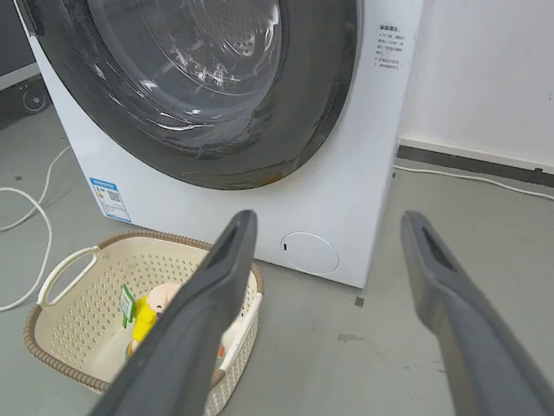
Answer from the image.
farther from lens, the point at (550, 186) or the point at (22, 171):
point at (22, 171)
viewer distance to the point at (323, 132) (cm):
42.8
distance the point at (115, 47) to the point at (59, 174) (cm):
61.8
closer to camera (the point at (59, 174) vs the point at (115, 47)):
point at (115, 47)
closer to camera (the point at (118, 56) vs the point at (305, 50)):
point at (305, 50)
